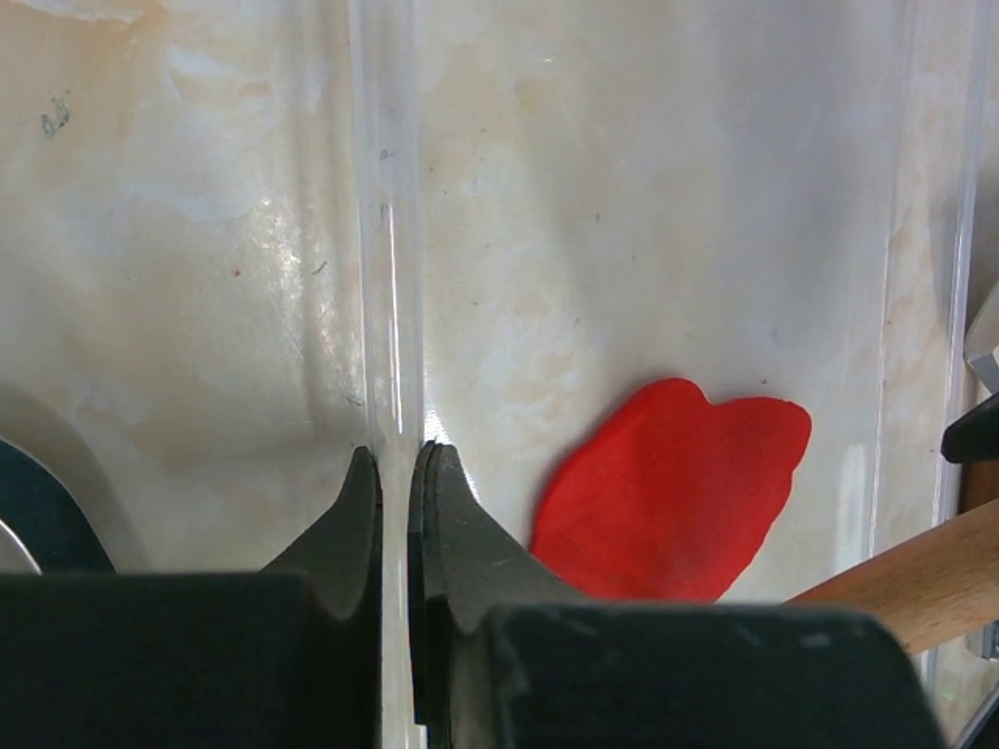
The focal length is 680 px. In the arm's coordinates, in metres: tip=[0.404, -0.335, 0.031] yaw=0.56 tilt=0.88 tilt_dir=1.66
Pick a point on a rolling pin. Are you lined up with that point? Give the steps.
Rolling pin: at (935, 585)
Spot straight below the gripper: (382, 449)
Error right in the picture ≈ 0.109 m
Error up in the picture ≈ -0.029 m
Picture right, in the arm's axes = (cos(yaw), sin(yaw)) = (cos(0.56), sin(0.56)) = (0.847, 0.531)
Picture up, in the arm's axes = (-sin(yaw), cos(yaw)) = (-0.531, 0.847)
Move = error right × picture right + error up × picture up = 0.109 × (0.847, 0.531) + (-0.029) × (-0.531, 0.847) = (0.108, 0.033) m
Goal = tip + move = (0.404, -0.335) + (0.108, 0.033) = (0.512, -0.302) m
Length of the move = √(0.108² + 0.033²) = 0.113 m
Lined up (within 0.02 m)? 0.113 ≥ 0.02, so no
